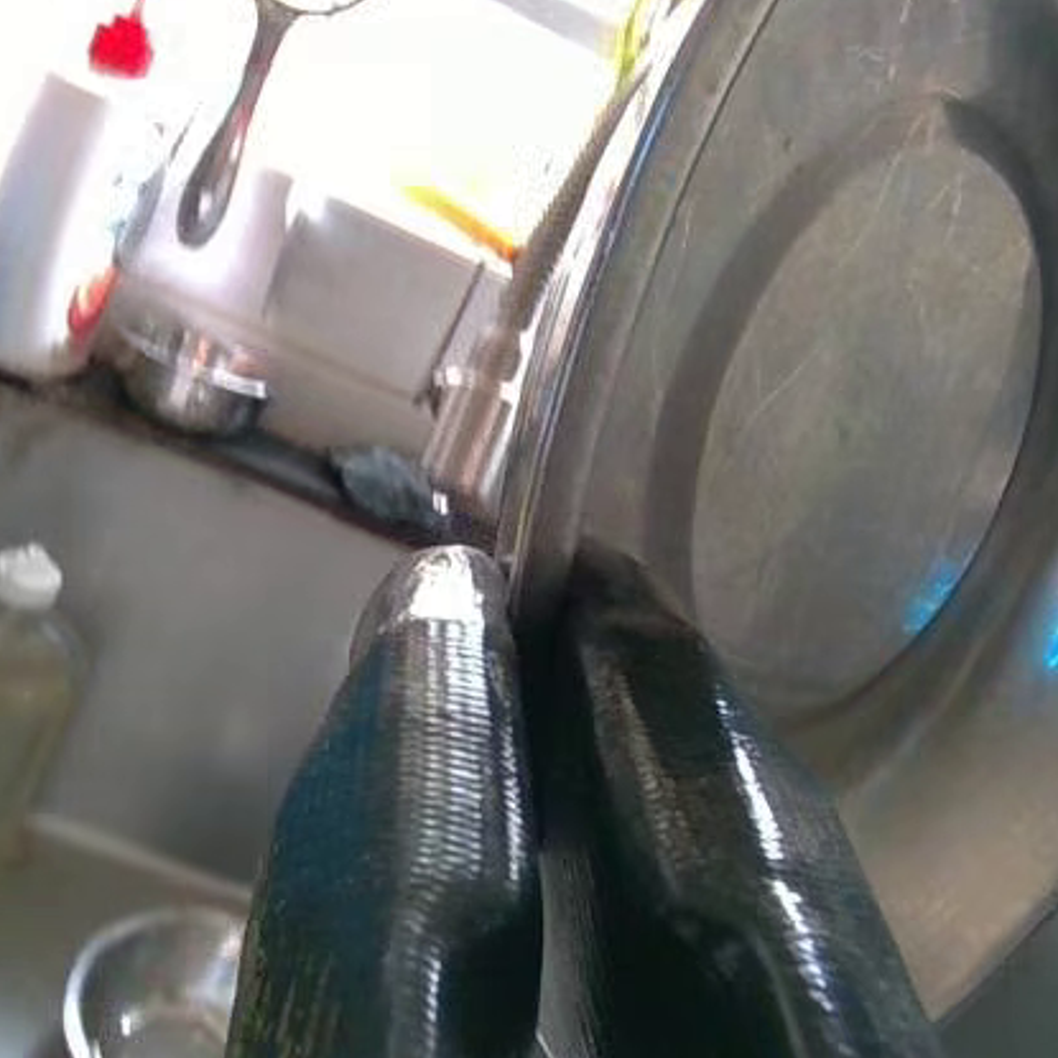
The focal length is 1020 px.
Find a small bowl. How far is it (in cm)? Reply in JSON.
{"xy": [195, 383], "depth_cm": 48.9}
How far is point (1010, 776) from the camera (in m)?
0.19
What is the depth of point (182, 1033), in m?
0.44
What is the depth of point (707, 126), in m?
0.07
